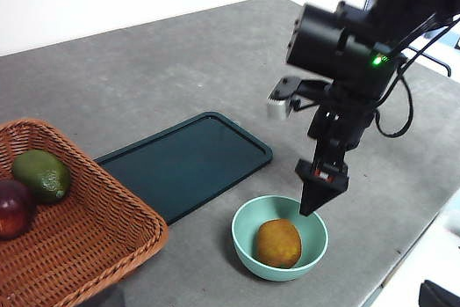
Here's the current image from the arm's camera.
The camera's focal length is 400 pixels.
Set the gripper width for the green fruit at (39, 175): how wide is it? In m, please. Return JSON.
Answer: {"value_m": 0.048}
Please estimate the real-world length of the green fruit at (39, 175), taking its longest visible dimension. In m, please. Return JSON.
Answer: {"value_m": 0.074}
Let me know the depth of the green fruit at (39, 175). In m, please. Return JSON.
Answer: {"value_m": 0.481}
